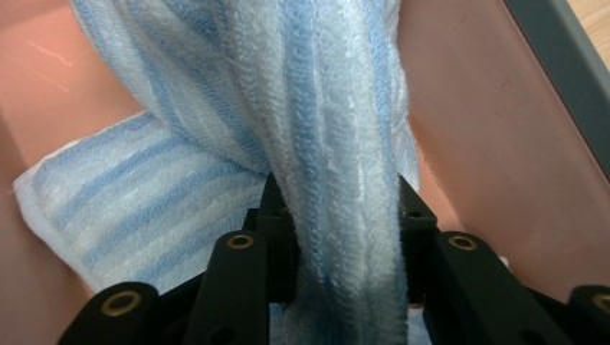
Figure out whether the surface at (x=127, y=268) or the surface at (x=533, y=321) is nearer the camera. the surface at (x=533, y=321)
Please compute the straight-line distance between the surface at (x=318, y=196) and the surface at (x=515, y=88). In inches, please. 3.2 inches
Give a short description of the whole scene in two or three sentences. A soft striped cloth in light blue and white is pinched between black gripper fingers, with part of it spread out below. Under it is a pinkish container with a grey edge. A bit of a light wood-coloured surface shows in the top right corner.
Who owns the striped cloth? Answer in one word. Unknown
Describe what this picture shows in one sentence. A black robotic gripper is holding a blue and white striped towel over a pinkish bin.
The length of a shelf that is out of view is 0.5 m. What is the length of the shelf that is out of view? 0.5 m
